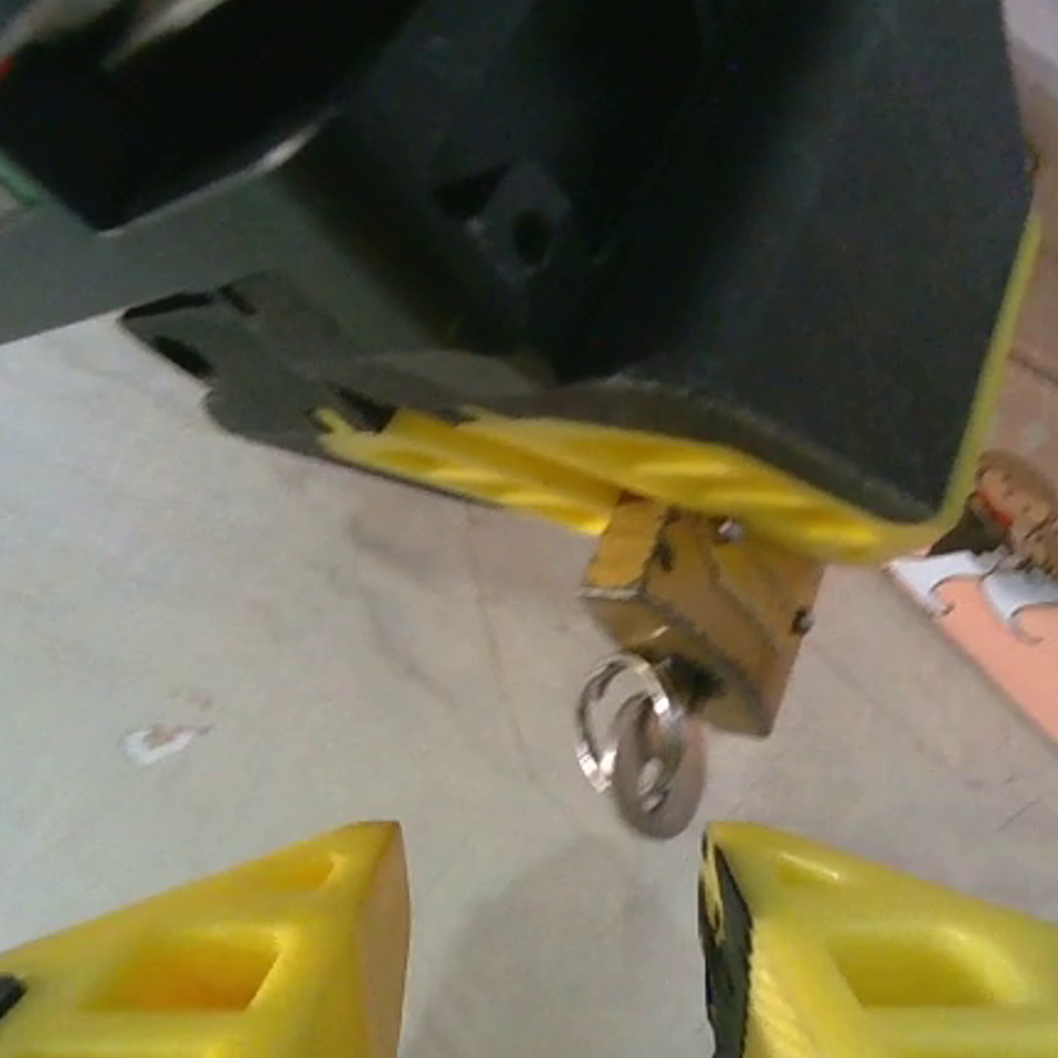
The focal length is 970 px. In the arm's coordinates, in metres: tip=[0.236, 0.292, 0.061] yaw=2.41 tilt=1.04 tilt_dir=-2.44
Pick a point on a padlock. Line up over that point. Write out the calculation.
Padlock: at (711, 610)
Where the gripper would land: (471, 949)
Error right in the picture ≈ 0.012 m
Error up in the picture ≈ 0.021 m
Picture right, in the arm's axes = (cos(yaw), sin(yaw)) = (cos(2.41), sin(2.41)) = (-0.744, 0.668)
Picture up, in the arm's axes = (-sin(yaw), cos(yaw)) = (-0.668, -0.744)
Move = error right * picture right + error up * picture up = 0.012 * (-0.744, 0.668) + 0.021 * (-0.668, -0.744) = (-0.023, -0.008) m
Goal = tip + move = (0.236, 0.292) + (-0.023, -0.008) = (0.213, 0.284) m
Distance to move = sqrt((-0.023)^2 + (-0.008)^2) = 0.024 m
Lined up to begin with (within 0.02 m)? 0.024 >= 0.02, so no
